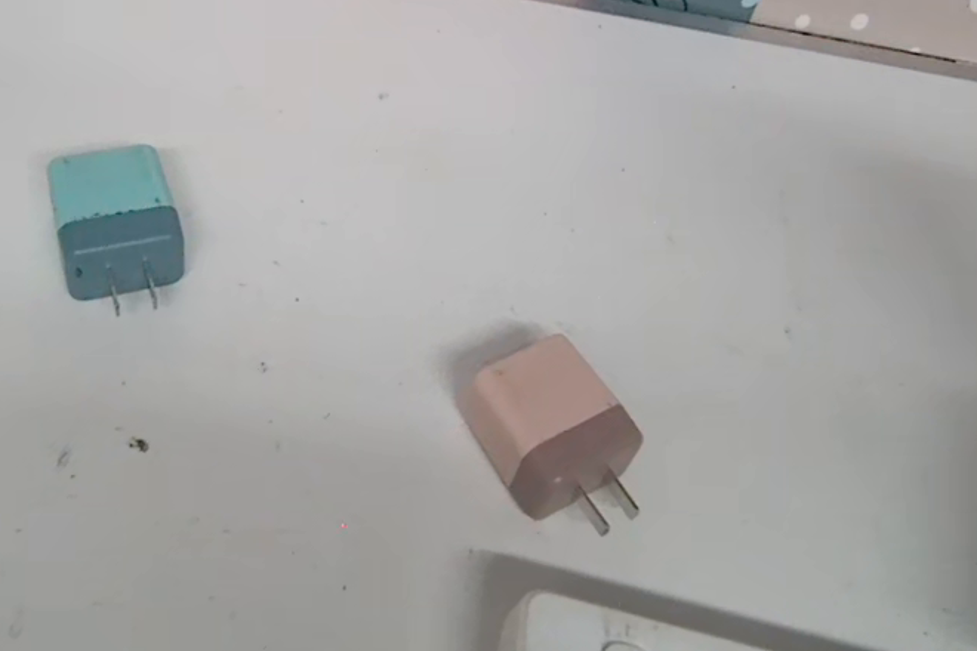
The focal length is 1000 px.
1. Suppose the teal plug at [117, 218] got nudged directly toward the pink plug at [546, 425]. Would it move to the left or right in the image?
Right.
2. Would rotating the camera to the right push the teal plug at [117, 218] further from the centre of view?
Yes.
